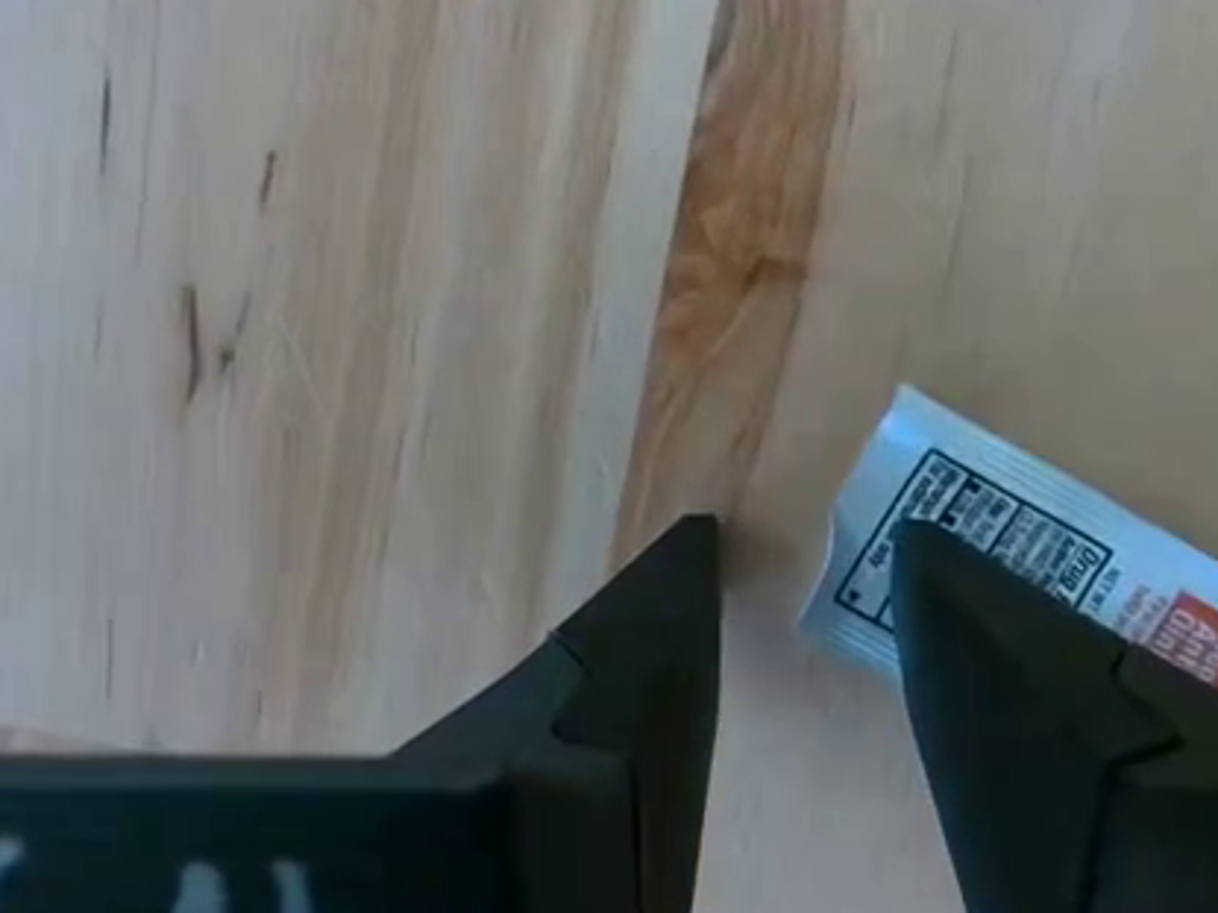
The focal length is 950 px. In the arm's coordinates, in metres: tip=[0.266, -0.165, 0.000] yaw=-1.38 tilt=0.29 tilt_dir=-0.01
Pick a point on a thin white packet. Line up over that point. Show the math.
Thin white packet: at (940, 471)
Going straight down, the gripper lands at: (823, 572)
Gap right in the image ≈ 0.012 m
Gap up in the image ≈ 0.012 m
Image right, in the arm's axes = (cos(yaw), sin(yaw)) = (cos(-1.38), sin(-1.38)) = (0.190, -0.982)
Image up, in the arm's axes = (-sin(yaw), cos(yaw)) = (0.982, 0.190)
Move = gap right × image right + gap up × image up = 0.012 × (0.190, -0.982) + 0.012 × (0.982, 0.190) = (0.014, -0.010) m
Goal = tip + move = (0.266, -0.165) + (0.014, -0.010) = (0.280, -0.175) m
Distance to move = √(0.014² + (-0.010)²) = 0.017 m
Lined up already (within 0.02 m)? 0.017 < 0.02, so yes
